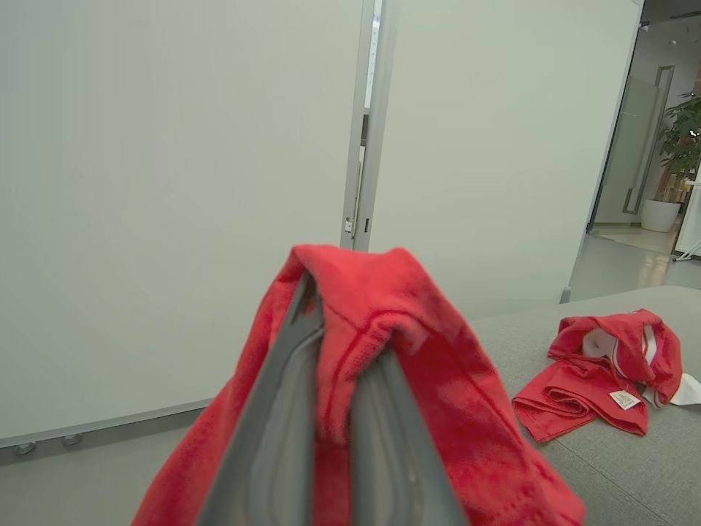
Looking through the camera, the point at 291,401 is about 0.066m away.
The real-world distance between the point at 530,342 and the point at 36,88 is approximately 0.903m.
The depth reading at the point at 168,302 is 0.692m.
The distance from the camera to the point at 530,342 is 0.646m.
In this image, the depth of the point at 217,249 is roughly 0.712m.
